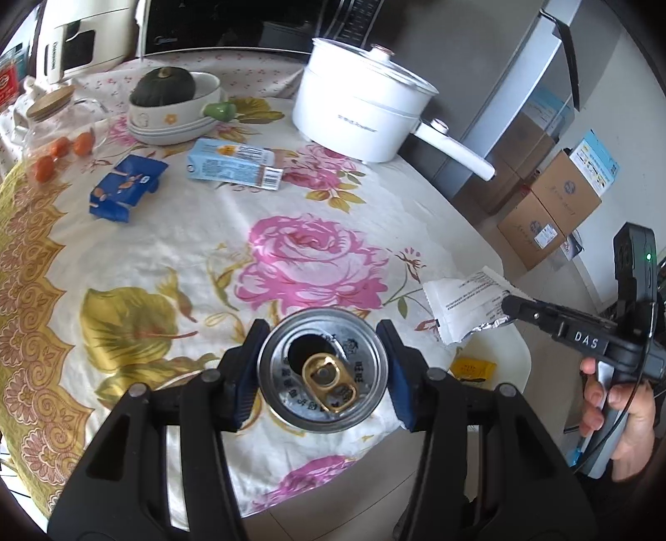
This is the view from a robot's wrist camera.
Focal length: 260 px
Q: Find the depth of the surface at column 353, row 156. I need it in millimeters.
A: 399 mm
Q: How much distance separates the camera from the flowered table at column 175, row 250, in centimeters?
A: 22.9 cm
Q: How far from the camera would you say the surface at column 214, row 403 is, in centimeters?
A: 6.5 cm
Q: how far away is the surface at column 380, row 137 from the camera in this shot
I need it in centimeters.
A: 37.2 cm
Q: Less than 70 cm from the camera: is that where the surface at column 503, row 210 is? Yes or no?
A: No
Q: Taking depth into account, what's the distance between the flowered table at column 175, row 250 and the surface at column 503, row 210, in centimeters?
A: 159.6 cm
